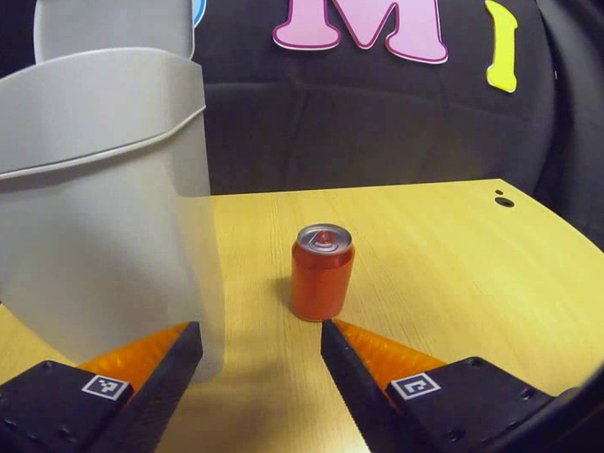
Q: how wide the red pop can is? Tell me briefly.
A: 0.060 meters, roughly.
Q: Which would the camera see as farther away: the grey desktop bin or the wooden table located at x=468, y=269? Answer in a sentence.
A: The farther one is the wooden table.
